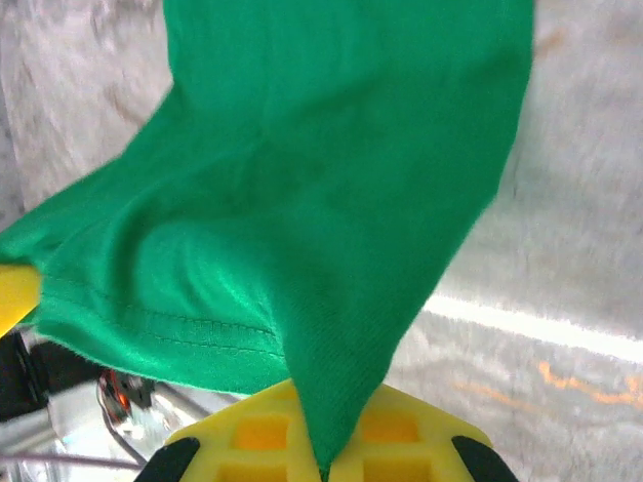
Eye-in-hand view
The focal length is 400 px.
Kindly provide the distance between the green t-shirt at (x=319, y=179) and point (x=243, y=436). Answer in a sentence. -> Measured point to point, the green t-shirt at (x=319, y=179) and point (x=243, y=436) are 0.123 m apart.
I'm trying to tell which is farther from the camera, point (x=243, y=436) or the green t-shirt at (x=319, y=179). Answer in a sentence. -> Of the two, point (x=243, y=436) and the green t-shirt at (x=319, y=179), the farther is the green t-shirt at (x=319, y=179).
Could you tell me how far apart point (x=284, y=64) and point (x=202, y=69) really are? Answer in a sentence. -> Taking depth into account, point (x=284, y=64) and point (x=202, y=69) are 0.068 m apart.
nearer the camera? point (x=202, y=69) or point (x=465, y=315)
Answer in a sentence. -> Between point (x=202, y=69) and point (x=465, y=315), the one that comes first in depth is point (x=465, y=315).
How far into the scene is point (x=615, y=87), counting from the camera? Answer in a sentence. -> Along the camera's viewing axis, point (x=615, y=87) is 0.120 m out.
